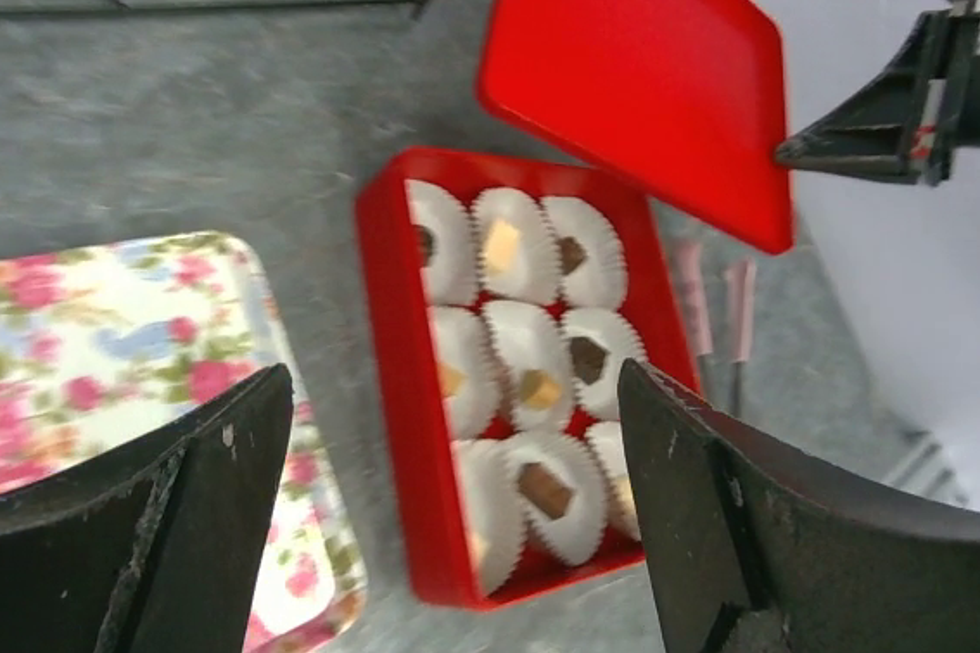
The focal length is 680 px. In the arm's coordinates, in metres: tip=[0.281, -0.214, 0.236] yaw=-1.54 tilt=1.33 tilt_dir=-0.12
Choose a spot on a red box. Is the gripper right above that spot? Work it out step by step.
Red box: pixel (441, 574)
Going straight down, the gripper lands at: (210, 493)
Error right in the image ≈ 0.109 m
Error up in the image ≈ -0.035 m
Image right, in the arm's axes = (cos(yaw), sin(yaw)) = (cos(-1.54), sin(-1.54)) = (0.031, -1.000)
Image up, in the arm's axes = (-sin(yaw), cos(yaw)) = (1.000, 0.031)
Move = error right × image right + error up × image up = 0.109 × (0.031, -1.000) + (-0.035) × (1.000, 0.031) = (-0.032, -0.110) m
New position = tip + move = (0.281, -0.214) + (-0.032, -0.110) = (0.249, -0.324) m
Distance to move = √((-0.032)² + (-0.110)²) = 0.115 m
Lined up (within 0.02 m)? 0.115 ≥ 0.02, so no
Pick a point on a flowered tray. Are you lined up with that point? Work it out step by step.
Flowered tray: pixel (38, 361)
Going straight down, the gripper lands at: (210, 493)
Error right in the image ≈ -0.083 m
Error up in the image ≈ 0.052 m
Image right, in the arm's axes = (cos(yaw), sin(yaw)) = (cos(-1.54), sin(-1.54)) = (0.031, -1.000)
Image up, in the arm's axes = (-sin(yaw), cos(yaw)) = (1.000, 0.031)
Move = error right × image right + error up × image up = -0.083 × (0.031, -1.000) + 0.052 × (1.000, 0.031) = (0.049, 0.085) m
New position = tip + move = (0.281, -0.214) + (0.049, 0.085) = (0.330, -0.129) m
Distance to move = √(0.049² + 0.085²) = 0.098 m
Lined up (within 0.02 m)? 0.098 ≥ 0.02, so no
